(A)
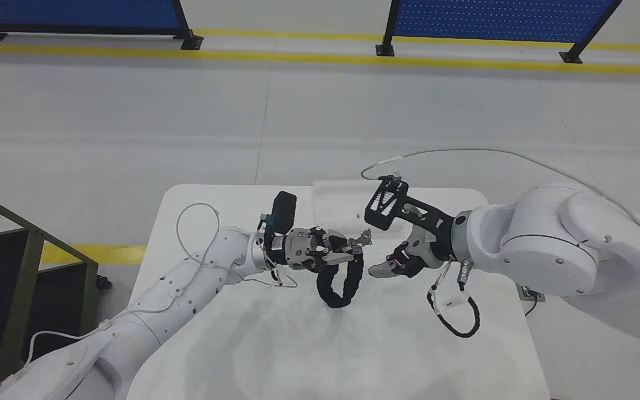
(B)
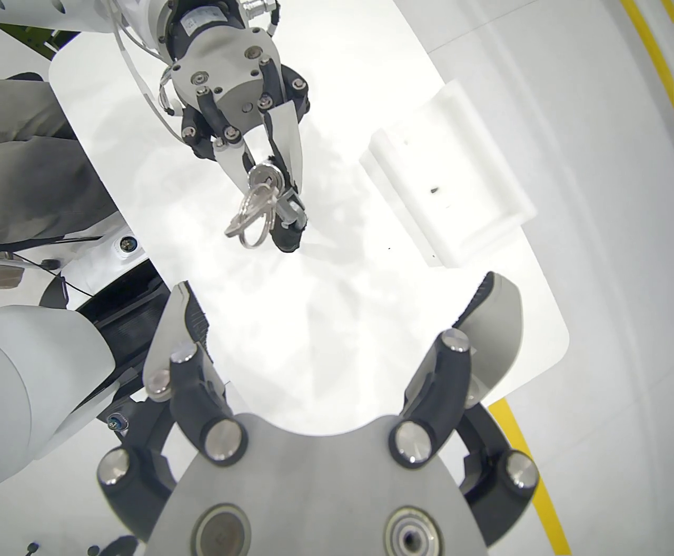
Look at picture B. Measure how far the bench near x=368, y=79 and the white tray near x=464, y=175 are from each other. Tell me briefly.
The bench near x=368, y=79 and the white tray near x=464, y=175 are 229 mm apart.
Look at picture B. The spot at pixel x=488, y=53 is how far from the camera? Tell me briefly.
The z-distance from the camera to the spot at pixel x=488, y=53 is 962 mm.
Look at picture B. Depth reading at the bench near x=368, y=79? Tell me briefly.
The camera is separated from the bench near x=368, y=79 by 414 mm.
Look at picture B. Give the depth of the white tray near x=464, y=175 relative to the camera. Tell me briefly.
The white tray near x=464, y=175 has a depth from the camera of 418 mm.
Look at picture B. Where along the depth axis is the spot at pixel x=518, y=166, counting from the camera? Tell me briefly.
The spot at pixel x=518, y=166 appears at a camera distance of 1021 mm.
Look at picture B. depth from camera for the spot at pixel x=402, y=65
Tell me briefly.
Relative to the camera, the spot at pixel x=402, y=65 sits at a depth of 411 mm.
